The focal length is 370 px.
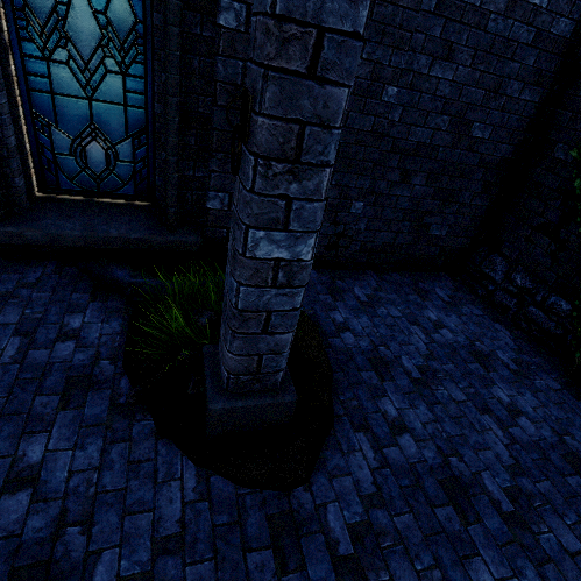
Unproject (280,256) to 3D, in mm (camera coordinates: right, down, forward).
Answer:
(-56, -206, 2298)

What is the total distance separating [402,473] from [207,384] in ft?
5.92

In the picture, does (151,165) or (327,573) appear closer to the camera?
(327,573)

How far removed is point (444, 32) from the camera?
440 centimetres

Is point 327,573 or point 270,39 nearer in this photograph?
point 270,39

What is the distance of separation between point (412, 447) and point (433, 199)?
3858 millimetres

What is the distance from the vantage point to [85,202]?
4.80 meters

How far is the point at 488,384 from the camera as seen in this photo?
426 cm

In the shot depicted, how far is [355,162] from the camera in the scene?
5.05 m

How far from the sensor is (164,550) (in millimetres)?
2389

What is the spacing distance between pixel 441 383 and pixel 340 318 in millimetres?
1460

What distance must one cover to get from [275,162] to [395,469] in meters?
2.68

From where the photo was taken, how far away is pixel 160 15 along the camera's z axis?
3.68 meters

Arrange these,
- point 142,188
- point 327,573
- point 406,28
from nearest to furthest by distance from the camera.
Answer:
point 327,573 < point 406,28 < point 142,188

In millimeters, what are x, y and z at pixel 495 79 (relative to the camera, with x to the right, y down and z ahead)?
(2743, -2804, 4867)

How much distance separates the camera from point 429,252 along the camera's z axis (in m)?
6.28

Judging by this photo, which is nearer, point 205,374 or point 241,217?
point 241,217

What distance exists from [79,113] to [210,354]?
3.26 meters

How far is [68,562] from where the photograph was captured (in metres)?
2.26

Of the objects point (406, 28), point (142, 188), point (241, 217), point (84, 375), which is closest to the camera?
point (241, 217)

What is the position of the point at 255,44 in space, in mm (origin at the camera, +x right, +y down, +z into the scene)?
(-163, -1193, 1839)

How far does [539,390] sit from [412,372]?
5.32 ft

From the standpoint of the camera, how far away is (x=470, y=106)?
4997mm
